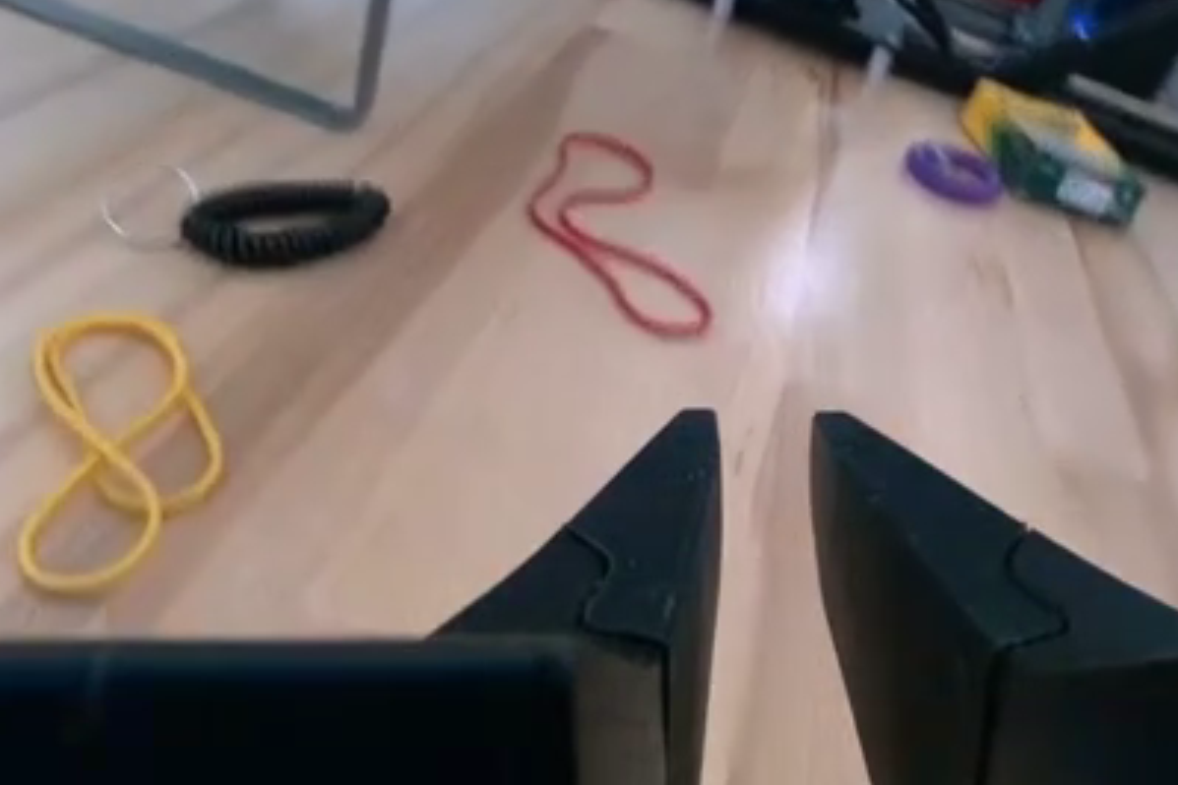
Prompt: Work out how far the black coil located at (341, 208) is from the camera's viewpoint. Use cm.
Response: 29.9 cm

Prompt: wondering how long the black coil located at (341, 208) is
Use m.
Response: 0.056 m

